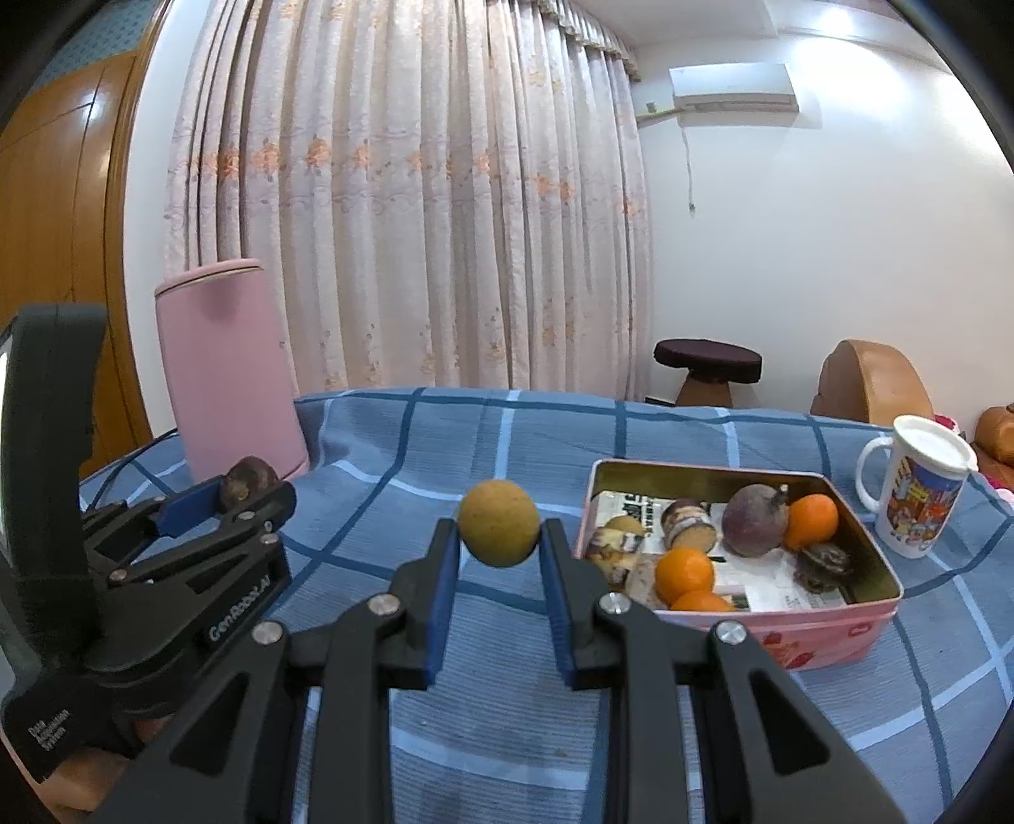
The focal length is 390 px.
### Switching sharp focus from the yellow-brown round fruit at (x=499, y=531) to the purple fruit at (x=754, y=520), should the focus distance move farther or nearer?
Farther.

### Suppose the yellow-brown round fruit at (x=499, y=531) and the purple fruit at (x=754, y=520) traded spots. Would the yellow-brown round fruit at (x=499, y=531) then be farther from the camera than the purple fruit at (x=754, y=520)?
Yes.

